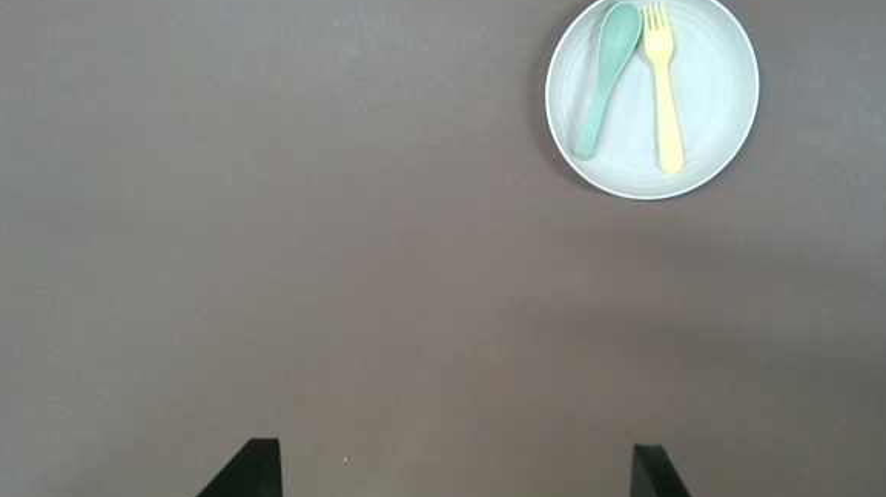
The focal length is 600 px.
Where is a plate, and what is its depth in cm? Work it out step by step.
Position in the image: (713, 63)
Edge pixels: (545, 91), (757, 91)
Apparent size = 757 - 545 = 212 px
Physical size ≈ 20.3 cm
Distance from the camera = focal length · physical size / apparent size = 600 · 20.3 / 212 = 57.5 cm
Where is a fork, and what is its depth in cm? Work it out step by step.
Position in the image: (659, 36)
Edge pixels: (655, 5), (670, 172)
Apparent size = √((670 - 655)² + (172 - 5)²) = 168 px
Physical size ≈ 15.8 cm
Distance from the camera = focal length · physical size / apparent size = 600 · 15.8 / 168 = 56.4 cm
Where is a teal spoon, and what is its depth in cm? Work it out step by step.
Position in the image: (621, 25)
Edge pixels: (572, 151), (631, 4)
Apparent size = √((631 - 572)² + (151 - 4)²) = 158 px
Physical size ≈ 14.5 cm
Distance from the camera = focal length · physical size / apparent size = 600 · 14.5 / 158 = 55.1 cm
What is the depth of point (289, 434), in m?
0.69
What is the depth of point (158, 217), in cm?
63.8
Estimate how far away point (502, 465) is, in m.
0.68
